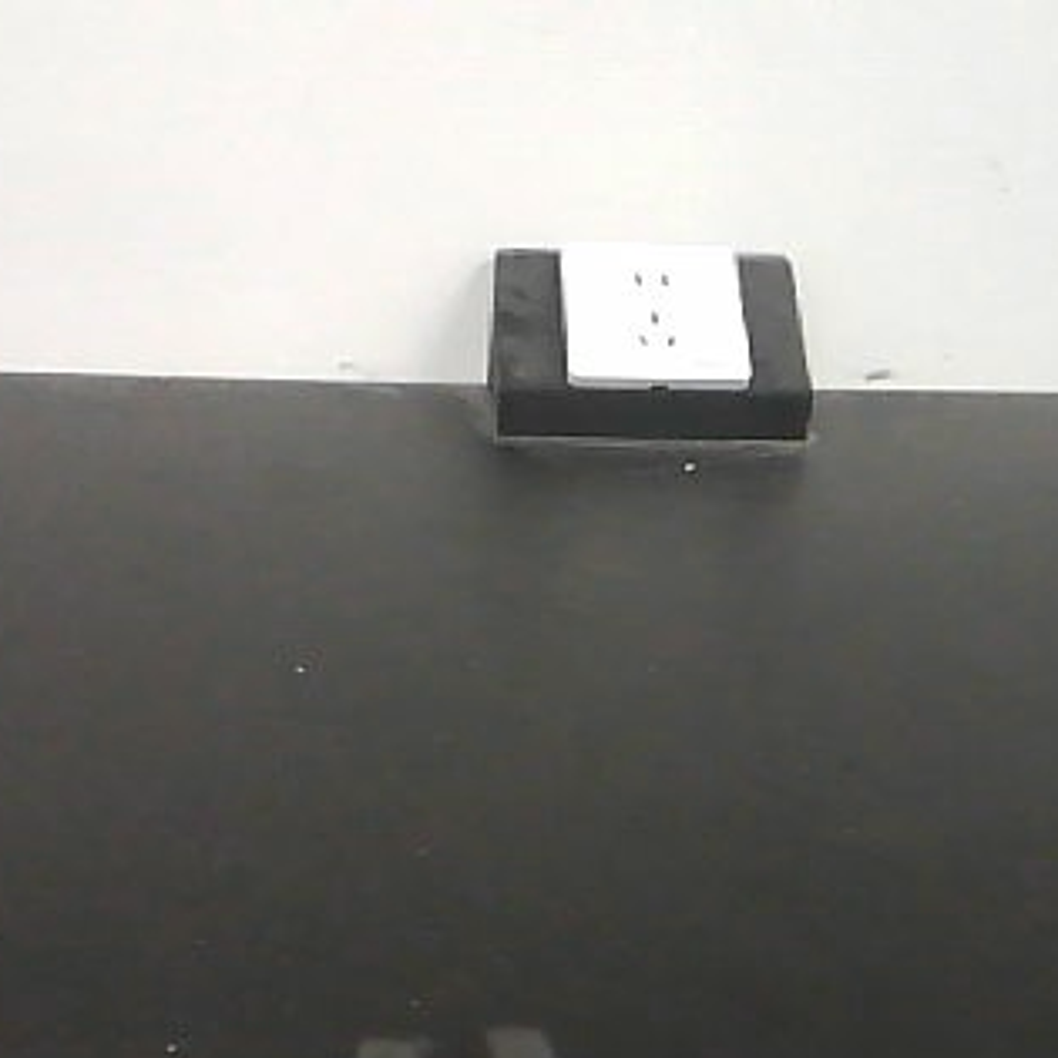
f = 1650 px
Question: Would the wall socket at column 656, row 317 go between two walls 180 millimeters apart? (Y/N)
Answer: Y

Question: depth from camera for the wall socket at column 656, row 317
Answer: Approximately 0.781 meters.

